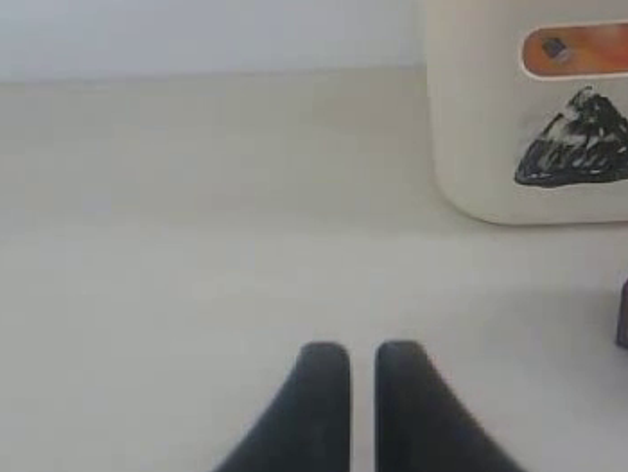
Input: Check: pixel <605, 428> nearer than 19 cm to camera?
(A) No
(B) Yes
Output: A
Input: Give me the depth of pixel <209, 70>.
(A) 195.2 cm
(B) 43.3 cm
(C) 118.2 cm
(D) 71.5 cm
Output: D
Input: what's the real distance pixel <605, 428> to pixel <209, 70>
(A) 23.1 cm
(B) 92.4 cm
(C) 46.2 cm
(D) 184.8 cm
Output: C
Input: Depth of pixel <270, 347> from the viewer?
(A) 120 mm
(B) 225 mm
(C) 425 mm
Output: C
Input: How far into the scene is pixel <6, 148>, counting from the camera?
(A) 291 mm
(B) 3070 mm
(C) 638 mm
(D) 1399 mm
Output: C
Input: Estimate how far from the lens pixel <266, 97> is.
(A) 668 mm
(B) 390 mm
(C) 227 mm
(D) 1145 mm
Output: A
